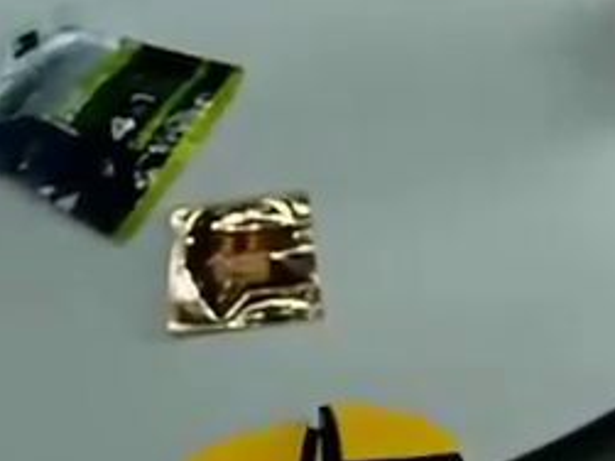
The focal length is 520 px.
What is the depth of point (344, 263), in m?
0.215
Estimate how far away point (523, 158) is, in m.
0.240
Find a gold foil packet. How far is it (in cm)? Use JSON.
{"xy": [241, 268], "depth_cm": 21.6}
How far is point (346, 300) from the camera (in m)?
0.206
